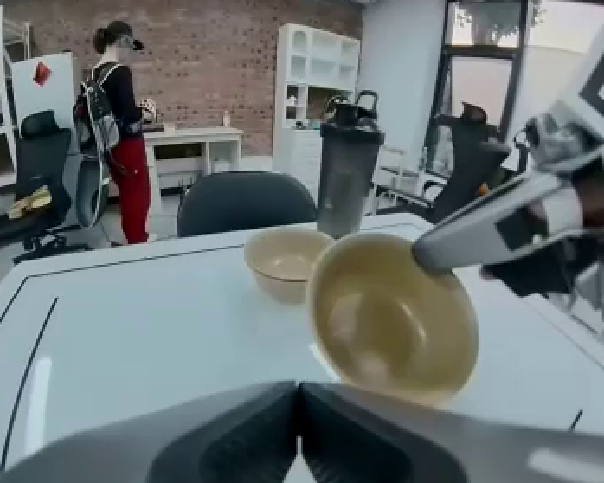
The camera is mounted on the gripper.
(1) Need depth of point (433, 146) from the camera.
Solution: 2.98 m
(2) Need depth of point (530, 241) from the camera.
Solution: 0.12 m
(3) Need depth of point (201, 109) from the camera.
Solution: 2.59 m
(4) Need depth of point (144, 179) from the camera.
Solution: 1.54 m
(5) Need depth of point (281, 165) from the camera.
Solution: 3.06 m
